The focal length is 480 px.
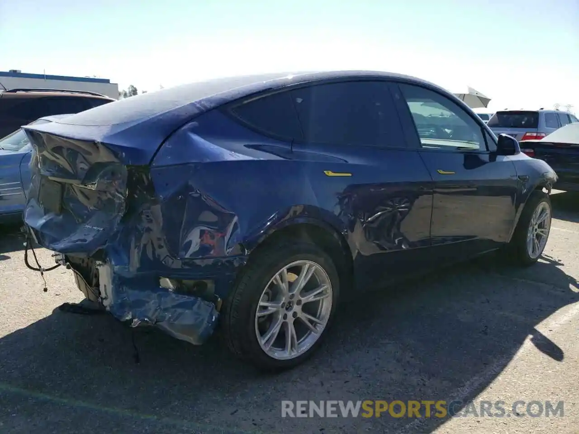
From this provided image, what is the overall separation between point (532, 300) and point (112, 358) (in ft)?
11.1

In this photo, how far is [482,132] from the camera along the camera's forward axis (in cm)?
427

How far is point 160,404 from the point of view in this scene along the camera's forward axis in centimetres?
253

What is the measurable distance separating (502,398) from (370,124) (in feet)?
6.13

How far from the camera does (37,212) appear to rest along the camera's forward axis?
2.95 metres

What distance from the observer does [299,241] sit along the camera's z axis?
9.14ft

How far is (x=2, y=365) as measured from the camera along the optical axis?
286cm

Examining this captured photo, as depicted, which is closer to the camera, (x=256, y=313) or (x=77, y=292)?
(x=256, y=313)

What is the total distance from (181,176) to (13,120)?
6327 mm

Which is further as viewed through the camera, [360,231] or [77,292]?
[77,292]

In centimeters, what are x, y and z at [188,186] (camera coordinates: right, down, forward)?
(-49, -15, 236)

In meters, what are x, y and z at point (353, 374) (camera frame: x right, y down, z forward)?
(0.39, 0.94, 2.89)

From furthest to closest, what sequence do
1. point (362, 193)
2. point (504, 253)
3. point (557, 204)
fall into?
point (557, 204) → point (504, 253) → point (362, 193)

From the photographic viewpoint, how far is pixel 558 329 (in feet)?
11.8

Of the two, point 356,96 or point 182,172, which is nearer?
point 182,172

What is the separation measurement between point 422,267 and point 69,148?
8.36 feet

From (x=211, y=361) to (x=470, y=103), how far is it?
843 inches

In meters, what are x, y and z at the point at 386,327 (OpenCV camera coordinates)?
(0.70, 0.81, 3.50)

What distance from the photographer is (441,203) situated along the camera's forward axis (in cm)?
362

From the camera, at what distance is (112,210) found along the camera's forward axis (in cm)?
245

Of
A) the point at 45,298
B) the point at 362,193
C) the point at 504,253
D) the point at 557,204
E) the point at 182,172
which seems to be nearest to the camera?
the point at 182,172

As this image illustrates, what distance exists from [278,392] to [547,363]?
69.4 inches

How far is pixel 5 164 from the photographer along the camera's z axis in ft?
17.4
